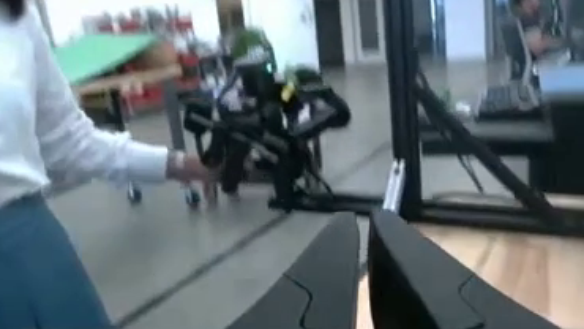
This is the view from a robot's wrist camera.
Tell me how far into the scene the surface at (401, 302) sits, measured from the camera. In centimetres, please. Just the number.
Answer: 7.6
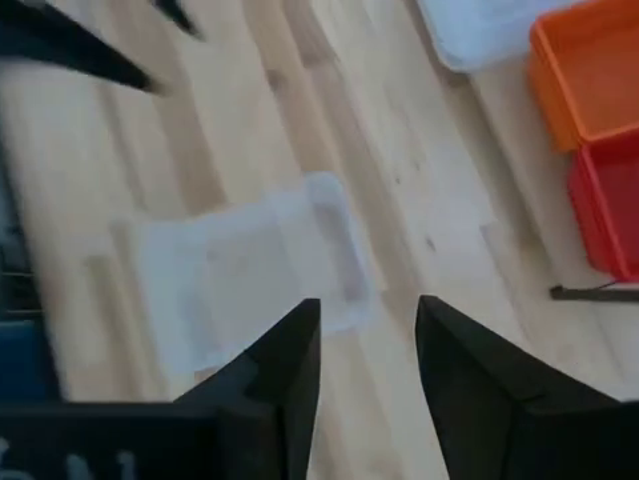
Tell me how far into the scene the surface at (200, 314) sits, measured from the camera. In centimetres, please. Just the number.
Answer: 46.6
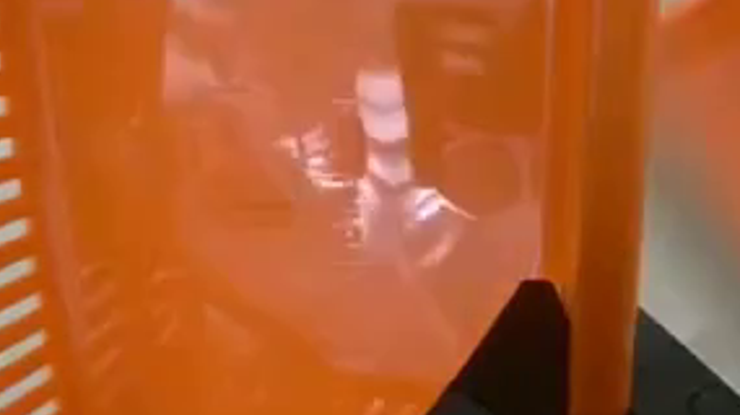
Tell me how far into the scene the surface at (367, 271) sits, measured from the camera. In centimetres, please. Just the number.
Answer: 18.4
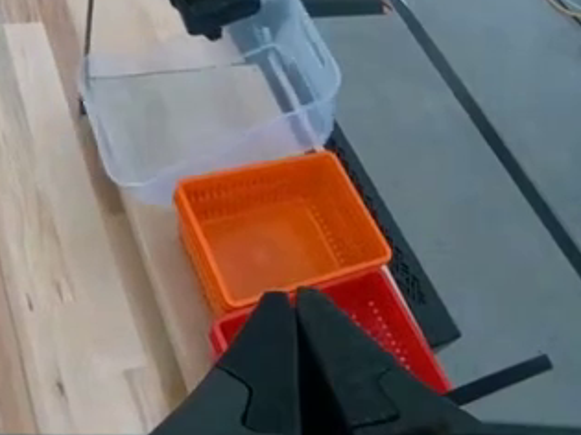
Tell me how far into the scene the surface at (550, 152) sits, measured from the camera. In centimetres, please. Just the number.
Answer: 229.4
